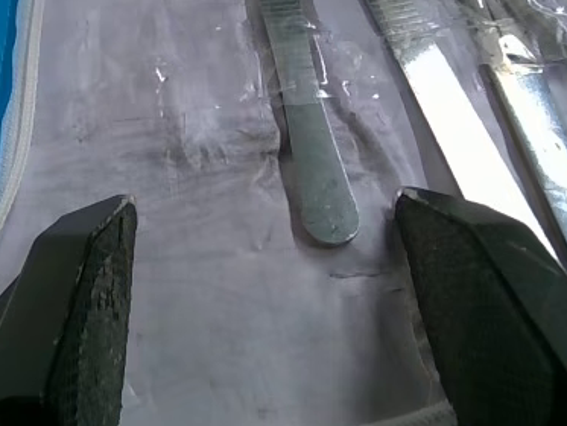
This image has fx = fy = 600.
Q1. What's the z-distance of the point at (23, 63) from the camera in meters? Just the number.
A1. 0.122

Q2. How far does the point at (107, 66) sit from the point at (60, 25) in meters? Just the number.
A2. 0.018

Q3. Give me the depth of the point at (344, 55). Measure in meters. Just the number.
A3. 0.119

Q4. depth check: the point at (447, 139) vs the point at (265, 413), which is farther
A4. point at (447, 139)

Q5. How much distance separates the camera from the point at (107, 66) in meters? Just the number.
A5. 0.122

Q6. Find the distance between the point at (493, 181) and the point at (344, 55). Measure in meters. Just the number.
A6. 0.037

